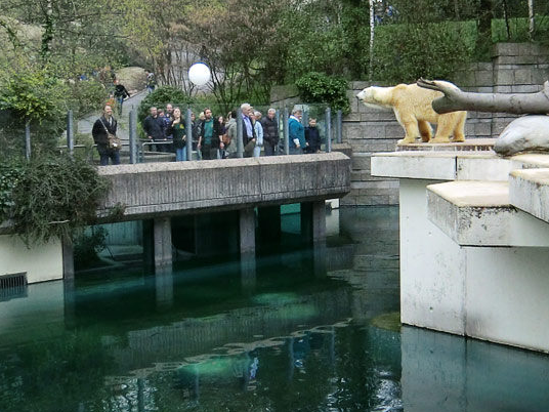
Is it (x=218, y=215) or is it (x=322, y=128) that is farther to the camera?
(x=322, y=128)

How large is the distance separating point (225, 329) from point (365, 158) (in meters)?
13.3

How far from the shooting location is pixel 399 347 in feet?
33.0

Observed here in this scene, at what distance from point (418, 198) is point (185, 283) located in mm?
5645

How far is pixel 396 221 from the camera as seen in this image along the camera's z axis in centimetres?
2106

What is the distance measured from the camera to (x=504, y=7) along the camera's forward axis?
25721mm

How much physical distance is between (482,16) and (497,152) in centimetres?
1818

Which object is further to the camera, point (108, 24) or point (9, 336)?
point (108, 24)

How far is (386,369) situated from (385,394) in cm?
86

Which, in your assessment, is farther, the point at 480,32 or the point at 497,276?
the point at 480,32

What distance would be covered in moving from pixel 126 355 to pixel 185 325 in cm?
156

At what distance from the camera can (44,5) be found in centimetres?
1764

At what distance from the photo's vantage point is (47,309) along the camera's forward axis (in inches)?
510

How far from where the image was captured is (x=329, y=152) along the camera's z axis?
2019cm

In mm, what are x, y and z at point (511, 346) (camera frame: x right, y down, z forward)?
(2628, 1564, 9591)

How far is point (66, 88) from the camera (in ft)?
53.8

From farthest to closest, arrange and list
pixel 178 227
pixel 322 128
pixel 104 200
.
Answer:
1. pixel 322 128
2. pixel 178 227
3. pixel 104 200

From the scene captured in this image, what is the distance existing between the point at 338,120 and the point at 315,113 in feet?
5.95

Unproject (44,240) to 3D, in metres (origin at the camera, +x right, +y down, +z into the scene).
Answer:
(-3.69, 0.55, 14.39)

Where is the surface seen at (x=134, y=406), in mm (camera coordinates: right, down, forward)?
(-1302, 1871, 8372)

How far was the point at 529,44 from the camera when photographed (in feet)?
81.4

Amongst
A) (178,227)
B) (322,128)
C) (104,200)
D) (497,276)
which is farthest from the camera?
(322,128)

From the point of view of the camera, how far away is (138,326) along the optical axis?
11.9 metres
